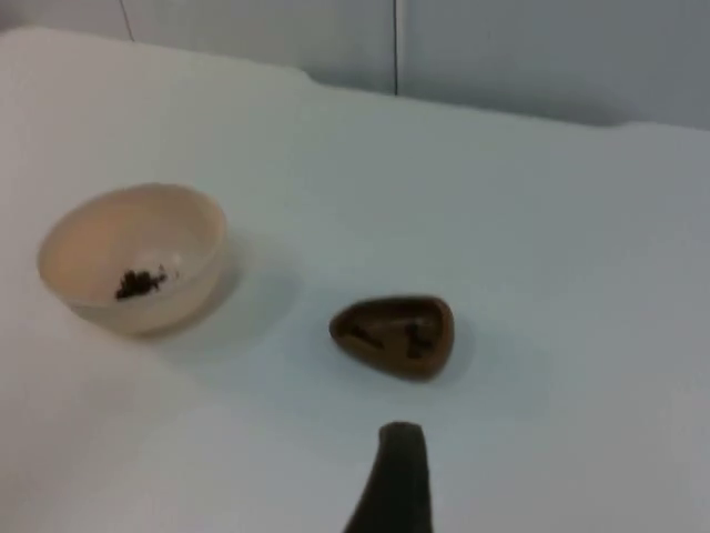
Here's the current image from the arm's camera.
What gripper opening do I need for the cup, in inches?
3.5 inches
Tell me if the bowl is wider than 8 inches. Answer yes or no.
No
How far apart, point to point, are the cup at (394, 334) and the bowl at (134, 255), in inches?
9.6 inches
